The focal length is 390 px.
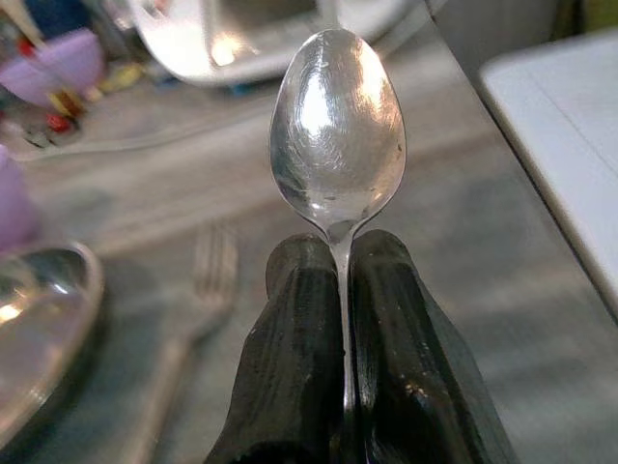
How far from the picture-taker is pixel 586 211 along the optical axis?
0.162m

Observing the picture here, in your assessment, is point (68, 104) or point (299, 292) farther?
point (68, 104)

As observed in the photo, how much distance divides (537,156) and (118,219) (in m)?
0.256

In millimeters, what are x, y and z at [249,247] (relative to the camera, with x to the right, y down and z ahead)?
(-30, 11, 202)

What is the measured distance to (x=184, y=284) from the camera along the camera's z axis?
7.71 inches

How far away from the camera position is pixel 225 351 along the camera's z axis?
0.529ft

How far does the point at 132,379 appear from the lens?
164 mm

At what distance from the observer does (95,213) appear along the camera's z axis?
0.281m

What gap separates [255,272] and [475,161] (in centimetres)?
12.7

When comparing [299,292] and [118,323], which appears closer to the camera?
[299,292]

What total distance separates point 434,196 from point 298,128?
0.340ft

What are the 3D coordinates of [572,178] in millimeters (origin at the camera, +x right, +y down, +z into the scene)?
(122, -22, 177)

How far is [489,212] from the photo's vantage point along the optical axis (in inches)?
6.91

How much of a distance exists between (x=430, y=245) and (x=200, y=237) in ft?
0.410

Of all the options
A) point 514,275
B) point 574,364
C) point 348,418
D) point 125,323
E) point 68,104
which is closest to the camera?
point 348,418

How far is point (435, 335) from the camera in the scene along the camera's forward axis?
62 mm

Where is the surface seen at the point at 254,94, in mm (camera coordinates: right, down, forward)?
(-47, -119, 350)

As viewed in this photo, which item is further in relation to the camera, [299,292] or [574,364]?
[574,364]

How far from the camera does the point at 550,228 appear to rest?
16.0cm

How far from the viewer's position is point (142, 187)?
291 mm

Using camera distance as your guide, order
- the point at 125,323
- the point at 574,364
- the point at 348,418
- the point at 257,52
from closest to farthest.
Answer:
the point at 348,418 → the point at 574,364 → the point at 125,323 → the point at 257,52

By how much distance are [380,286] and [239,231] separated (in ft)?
0.504

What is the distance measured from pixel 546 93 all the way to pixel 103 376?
0.283m
